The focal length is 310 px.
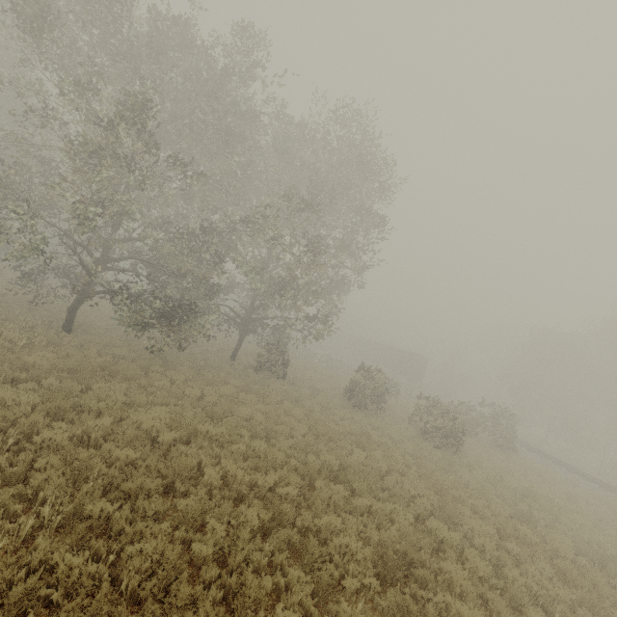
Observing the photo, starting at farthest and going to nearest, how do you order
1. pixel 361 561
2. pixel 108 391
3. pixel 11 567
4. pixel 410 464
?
1. pixel 410 464
2. pixel 108 391
3. pixel 361 561
4. pixel 11 567

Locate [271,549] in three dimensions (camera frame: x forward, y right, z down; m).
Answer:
(5.91, -0.71, 4.63)

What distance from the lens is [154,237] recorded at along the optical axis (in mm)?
15578

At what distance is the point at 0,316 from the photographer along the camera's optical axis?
1338 cm

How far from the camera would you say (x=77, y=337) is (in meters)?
14.9

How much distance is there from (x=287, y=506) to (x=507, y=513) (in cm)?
924

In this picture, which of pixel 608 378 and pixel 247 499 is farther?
pixel 608 378

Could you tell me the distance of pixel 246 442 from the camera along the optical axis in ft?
32.8

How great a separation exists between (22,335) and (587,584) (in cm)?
2004

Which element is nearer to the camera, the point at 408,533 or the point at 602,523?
the point at 408,533

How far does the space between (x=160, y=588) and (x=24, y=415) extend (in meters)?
5.42

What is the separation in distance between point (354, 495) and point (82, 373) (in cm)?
979

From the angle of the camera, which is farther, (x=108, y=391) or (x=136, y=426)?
(x=108, y=391)

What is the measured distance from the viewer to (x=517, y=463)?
1980cm

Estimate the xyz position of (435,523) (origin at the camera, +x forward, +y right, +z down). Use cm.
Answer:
(852, 350, 592)

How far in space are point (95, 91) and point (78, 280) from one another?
1134cm

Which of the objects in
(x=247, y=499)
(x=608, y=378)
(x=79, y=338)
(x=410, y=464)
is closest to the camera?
(x=247, y=499)

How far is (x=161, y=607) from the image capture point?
4.53 metres

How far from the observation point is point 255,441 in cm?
1059

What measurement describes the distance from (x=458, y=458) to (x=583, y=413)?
2555cm

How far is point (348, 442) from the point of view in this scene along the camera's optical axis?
45.2ft

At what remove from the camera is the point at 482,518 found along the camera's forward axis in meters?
10.6

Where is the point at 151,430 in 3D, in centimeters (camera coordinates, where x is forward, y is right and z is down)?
(884, -449, 349)
